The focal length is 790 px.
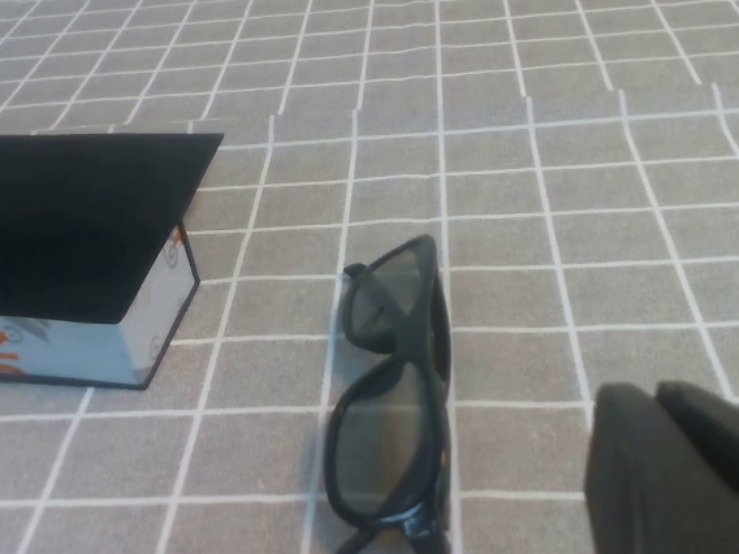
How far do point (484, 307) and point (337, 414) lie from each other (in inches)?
3.32

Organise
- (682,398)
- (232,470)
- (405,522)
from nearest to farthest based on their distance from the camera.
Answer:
(682,398) → (405,522) → (232,470)

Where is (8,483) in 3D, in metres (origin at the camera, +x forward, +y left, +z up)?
(0.293, 0.135, -0.077)

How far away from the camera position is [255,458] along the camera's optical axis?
0.953ft

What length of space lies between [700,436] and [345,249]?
0.290 meters

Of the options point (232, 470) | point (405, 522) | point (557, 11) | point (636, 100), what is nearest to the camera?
point (405, 522)

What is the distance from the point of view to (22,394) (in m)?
0.328

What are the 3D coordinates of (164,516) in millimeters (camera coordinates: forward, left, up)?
(275, 72, -84)

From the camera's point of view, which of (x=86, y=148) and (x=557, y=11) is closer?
(x=86, y=148)

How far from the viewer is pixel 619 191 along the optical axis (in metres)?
0.395

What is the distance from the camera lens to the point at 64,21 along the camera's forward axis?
0.658 meters

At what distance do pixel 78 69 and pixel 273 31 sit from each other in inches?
5.69

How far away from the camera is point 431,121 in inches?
18.35

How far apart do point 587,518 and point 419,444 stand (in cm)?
6.0

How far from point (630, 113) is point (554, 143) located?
51 millimetres

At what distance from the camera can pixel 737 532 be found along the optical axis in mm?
76

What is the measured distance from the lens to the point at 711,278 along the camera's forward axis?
0.341 meters

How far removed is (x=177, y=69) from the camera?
1.840 feet

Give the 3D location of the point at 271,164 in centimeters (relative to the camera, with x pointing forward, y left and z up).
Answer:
(45.0, 5.6, 6.4)

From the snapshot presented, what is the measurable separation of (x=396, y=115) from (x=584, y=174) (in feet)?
0.409

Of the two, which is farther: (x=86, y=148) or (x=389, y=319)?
(x=86, y=148)

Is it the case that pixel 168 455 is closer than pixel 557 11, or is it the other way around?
pixel 168 455

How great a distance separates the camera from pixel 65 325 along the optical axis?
30.7 centimetres
